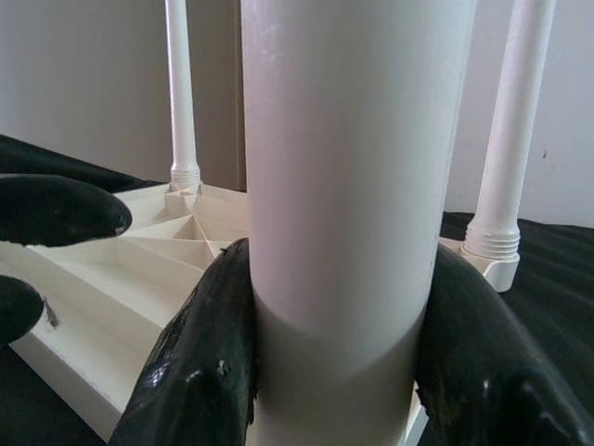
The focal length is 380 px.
Along the viewing direction, how far away is the point at column 163, row 203?
Options: 574mm | 935mm | 1524mm

574mm

The point at column 163, row 203 from the point at column 542, row 244, distance?
Options: 1950mm | 3698mm | 1029mm | 543mm

543mm

What's the z-distance of the point at column 377, row 387 from the camera?
Options: 25mm | 69mm | 115mm | 42mm

69mm

How much distance lies between the point at column 250, row 319 and the point at column 45, row 392, point to point?
Options: 245mm | 528mm | 53mm | 113mm

245mm

Estimate the distance from the camera to the point at column 250, row 319.
Options: 27mm | 43mm | 17mm | 68mm

68mm

What is the depth value of the point at column 542, row 244?
Options: 831mm | 499mm

499mm

Camera-to-point at column 45, row 392 range?
Options: 237mm | 460mm

237mm

What depth does the camera see the point at column 255, row 379 at?
Options: 346mm | 159mm | 73mm

73mm

